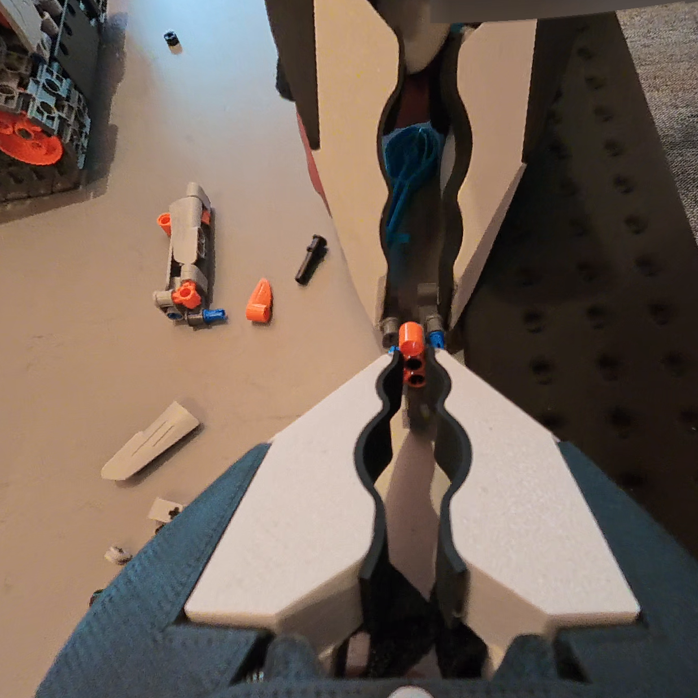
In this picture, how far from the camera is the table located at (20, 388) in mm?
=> 224
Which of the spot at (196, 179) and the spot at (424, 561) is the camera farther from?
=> spot at (196, 179)
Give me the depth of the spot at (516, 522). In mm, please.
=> 70
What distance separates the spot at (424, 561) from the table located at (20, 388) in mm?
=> 192
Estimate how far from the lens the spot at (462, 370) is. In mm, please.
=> 116
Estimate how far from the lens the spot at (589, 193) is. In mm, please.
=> 189
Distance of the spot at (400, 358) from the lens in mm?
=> 131
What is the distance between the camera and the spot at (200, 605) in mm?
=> 64
